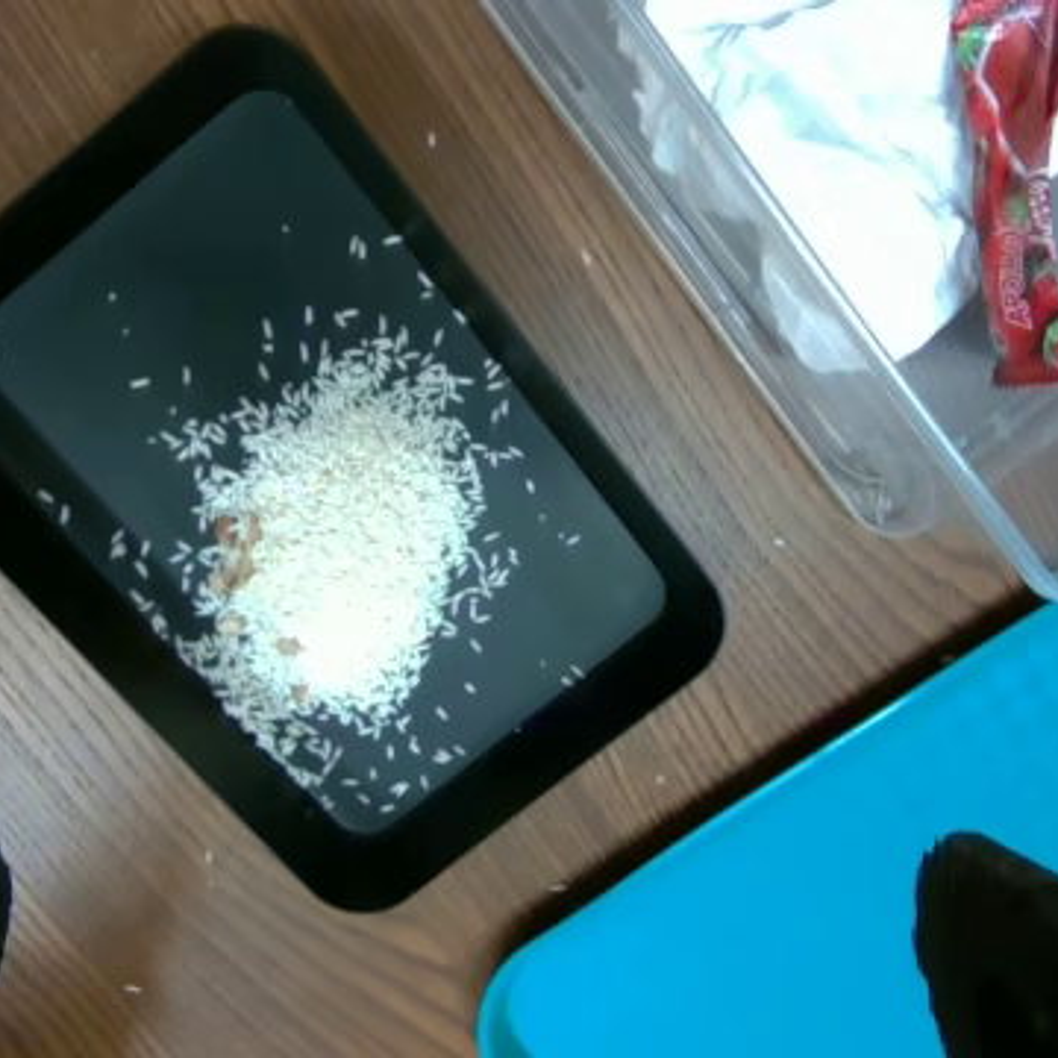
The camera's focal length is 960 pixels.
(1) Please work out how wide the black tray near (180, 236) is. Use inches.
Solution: roughly 8.1 in
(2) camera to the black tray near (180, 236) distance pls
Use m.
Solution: roughly 0.339 m
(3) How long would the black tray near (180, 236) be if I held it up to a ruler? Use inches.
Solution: roughly 11.7 in
